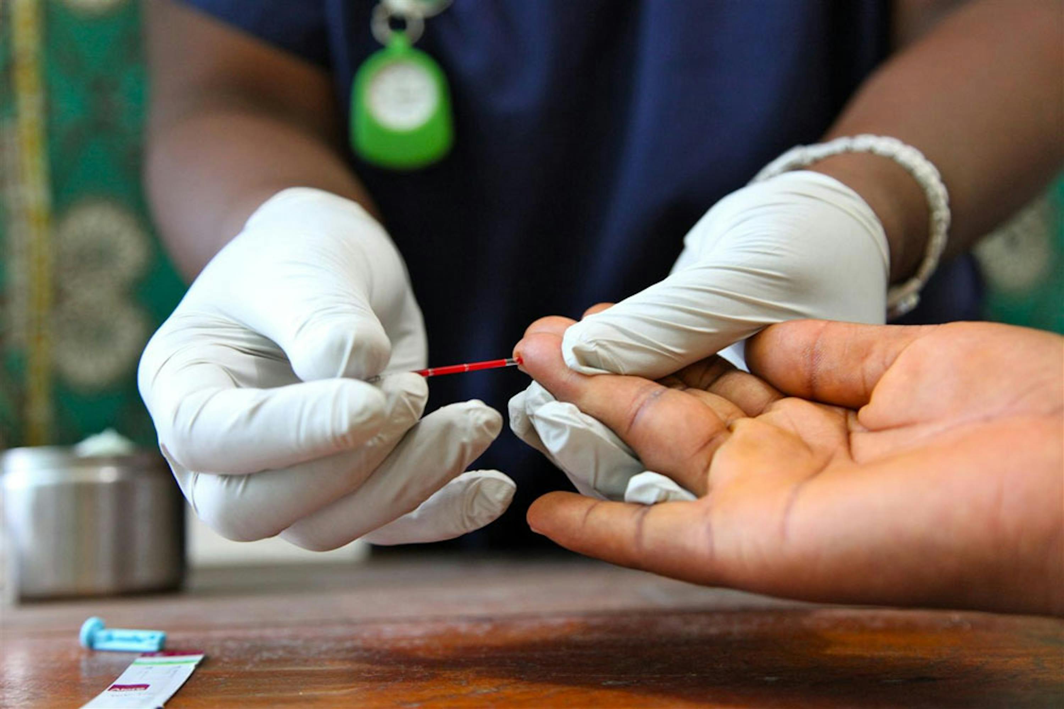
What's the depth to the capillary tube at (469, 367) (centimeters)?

Estimated at 49 centimeters.

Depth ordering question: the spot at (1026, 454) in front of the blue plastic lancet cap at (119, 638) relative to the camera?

yes

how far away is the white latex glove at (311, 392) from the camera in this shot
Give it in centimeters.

Around 41 centimeters.

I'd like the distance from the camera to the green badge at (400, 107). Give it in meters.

Approximately 0.66 meters.

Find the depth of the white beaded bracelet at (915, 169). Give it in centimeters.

Maybe 56 centimeters.

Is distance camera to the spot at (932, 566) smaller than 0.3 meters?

no

